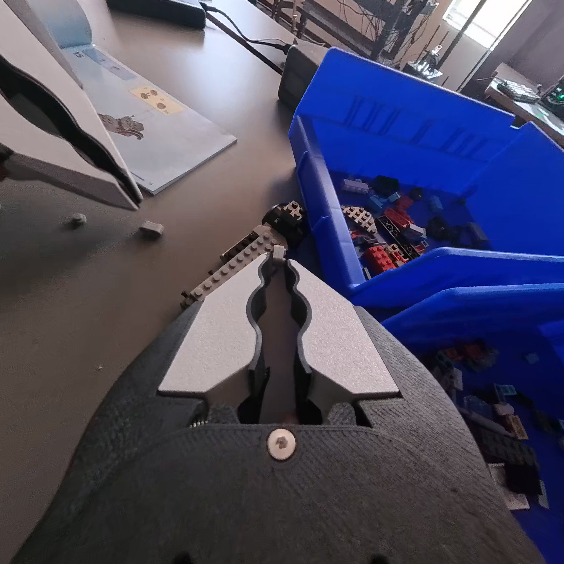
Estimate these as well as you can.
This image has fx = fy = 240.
depth diff pixel <395, 135> - pixel <5, 238> ... 12.0 centimetres
pixel <183, 199> observed depth ... 20.7 centimetres
depth at pixel <480, 82> ... 235.9 centimetres
pixel <347, 3> camera distance ... 249.0 centimetres
pixel <270, 398> depth estimate ... 15.2 centimetres
pixel <51, 58> observed depth ... 12.5 centimetres
